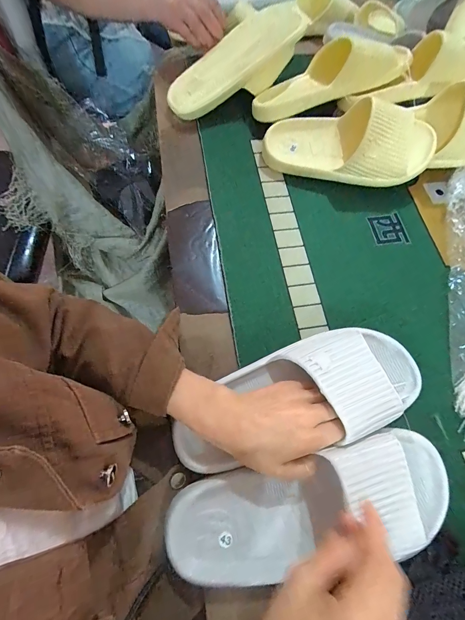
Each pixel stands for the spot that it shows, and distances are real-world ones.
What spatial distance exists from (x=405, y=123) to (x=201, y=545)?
591 millimetres

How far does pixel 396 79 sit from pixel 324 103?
12.3 cm

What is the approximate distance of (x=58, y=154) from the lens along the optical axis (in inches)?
33.97

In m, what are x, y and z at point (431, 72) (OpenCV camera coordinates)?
(0.300, -0.359, 0.456)

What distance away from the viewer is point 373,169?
0.45 meters

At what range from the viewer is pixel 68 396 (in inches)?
9.07

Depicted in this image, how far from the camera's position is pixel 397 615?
0.18m

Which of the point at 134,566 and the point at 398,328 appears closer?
the point at 134,566

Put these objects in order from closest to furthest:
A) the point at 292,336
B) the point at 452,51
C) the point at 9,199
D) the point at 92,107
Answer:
the point at 292,336
the point at 452,51
the point at 9,199
the point at 92,107

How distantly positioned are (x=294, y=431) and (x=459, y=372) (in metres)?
0.25

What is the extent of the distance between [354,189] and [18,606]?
0.56 metres

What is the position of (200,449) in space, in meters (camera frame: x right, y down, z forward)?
(-0.033, 0.145, 0.313)

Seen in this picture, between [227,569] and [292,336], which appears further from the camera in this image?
[292,336]

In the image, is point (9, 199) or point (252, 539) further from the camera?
point (9, 199)

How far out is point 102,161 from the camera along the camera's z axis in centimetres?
88.1

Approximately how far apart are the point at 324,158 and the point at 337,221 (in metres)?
0.11

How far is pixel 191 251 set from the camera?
43.6 centimetres

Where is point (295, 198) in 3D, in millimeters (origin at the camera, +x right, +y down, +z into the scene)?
(100, -175, 476)

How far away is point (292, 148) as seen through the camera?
0.48 metres

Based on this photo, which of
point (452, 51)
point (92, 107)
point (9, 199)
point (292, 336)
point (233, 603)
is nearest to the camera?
point (233, 603)

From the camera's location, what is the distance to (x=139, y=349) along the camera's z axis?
1.008ft

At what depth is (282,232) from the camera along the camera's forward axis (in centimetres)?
45.2

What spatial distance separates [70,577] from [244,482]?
0.532ft
